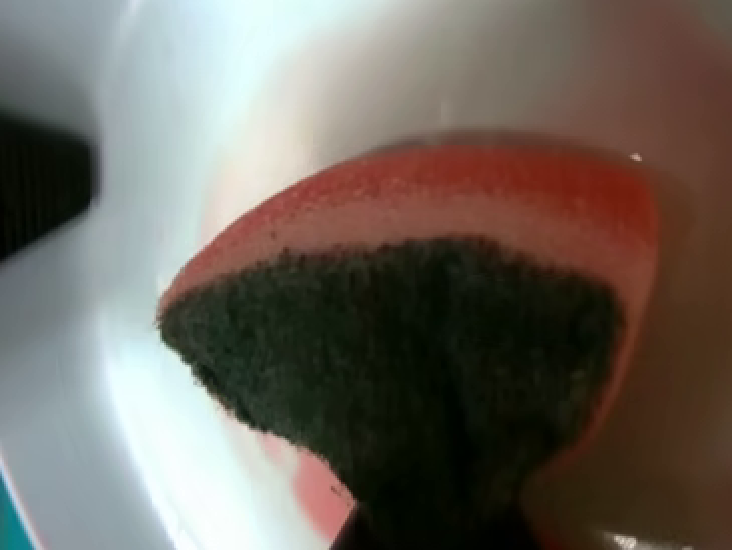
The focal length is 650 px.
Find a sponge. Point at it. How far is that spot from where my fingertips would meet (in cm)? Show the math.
Where the fingertips would meet: pixel (434, 485), depth ≈ 9.5 cm
Sponge: pixel (398, 318), depth ≈ 6.8 cm
Ahead = object depth − fingertip depth = 6.8 − 9.5 = -2.7 cm
Right of the fingertips ≈ -0.4 cm
Down from the fingertips ≈ -2.7 cm
Total distance = √(ahead² + right² + down²) = √((-2.7)² + (-0.4)² + (-2.7)²) = 3.8 cm
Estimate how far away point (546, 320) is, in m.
0.070
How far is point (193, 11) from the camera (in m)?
0.101
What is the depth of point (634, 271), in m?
0.079
